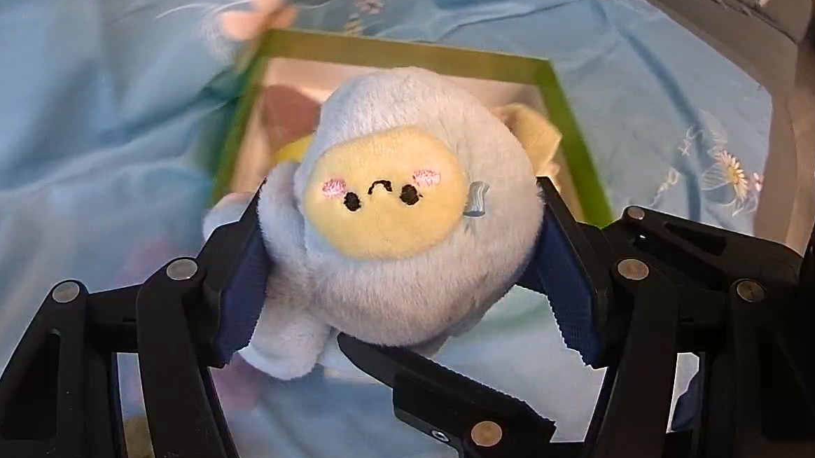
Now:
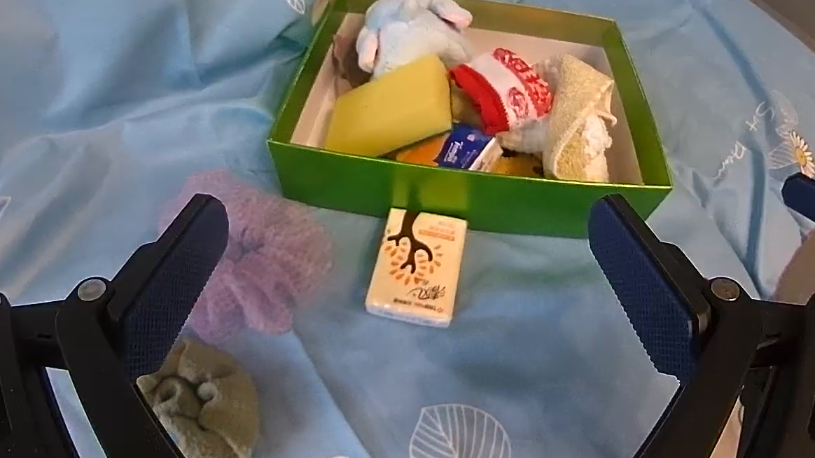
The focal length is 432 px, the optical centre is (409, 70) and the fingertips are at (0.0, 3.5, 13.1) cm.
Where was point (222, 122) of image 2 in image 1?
[152, 184]
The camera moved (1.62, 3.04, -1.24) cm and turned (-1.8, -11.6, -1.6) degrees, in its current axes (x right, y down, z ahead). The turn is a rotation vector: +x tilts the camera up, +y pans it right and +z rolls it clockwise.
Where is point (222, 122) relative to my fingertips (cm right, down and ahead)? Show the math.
In image 1: (152, 184)
Lens distortion: too large to triangulate
Estimated depth ≈ 33.6 cm
Right of the camera ≈ -15.6 cm
Down from the camera ≈ 4.4 cm
From the fingertips = (right, down, depth) − fingertips = (-15.6, 4.4, 33.6) − (0.0, 3.5, 13.1) = (-15.6, 0.9, 20.5) cm
Would closing now pinch that exact spot? no
